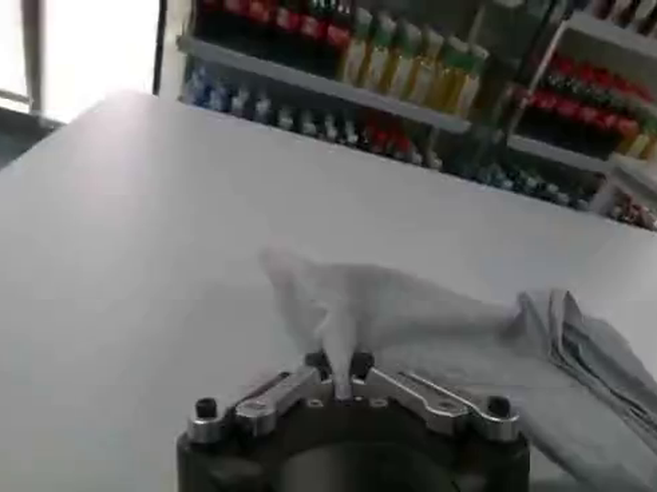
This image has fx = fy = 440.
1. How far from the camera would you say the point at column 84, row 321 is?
0.243 meters
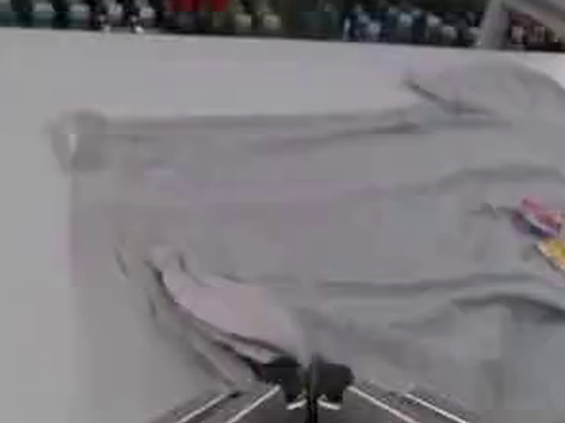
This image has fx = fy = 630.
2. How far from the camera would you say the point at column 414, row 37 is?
1.596 meters
